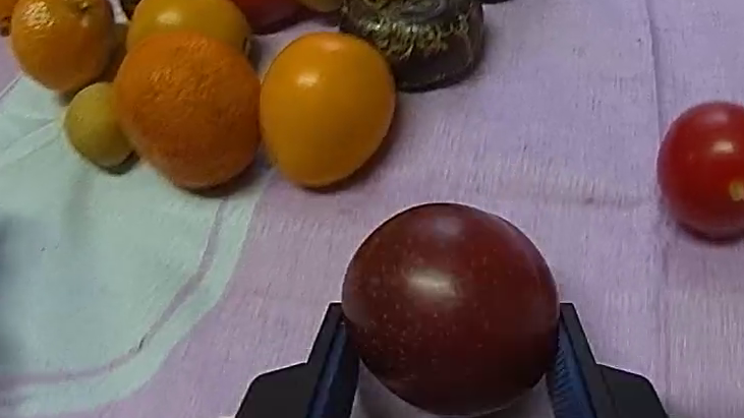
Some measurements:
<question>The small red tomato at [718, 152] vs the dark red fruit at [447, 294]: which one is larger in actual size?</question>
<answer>The dark red fruit</answer>
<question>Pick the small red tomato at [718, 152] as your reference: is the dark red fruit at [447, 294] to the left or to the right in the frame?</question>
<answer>Left</answer>
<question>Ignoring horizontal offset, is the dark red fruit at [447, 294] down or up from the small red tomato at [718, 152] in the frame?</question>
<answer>Down</answer>
